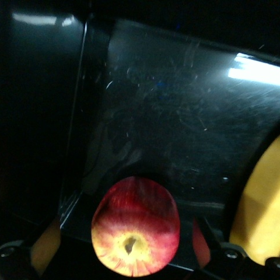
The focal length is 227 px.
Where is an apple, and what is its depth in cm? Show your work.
Position in the image: (134, 234)
Edges: (91, 226), (179, 226)
Size in pixels = 179 - 91 = 88 px
Real size ≈ 6.6 cm
Depth = focal length × real size / size in pixels = 227 × 6.6 / 88 = 17.0 cm
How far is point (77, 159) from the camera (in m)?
0.218
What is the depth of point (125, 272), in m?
0.166
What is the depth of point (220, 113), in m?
0.192
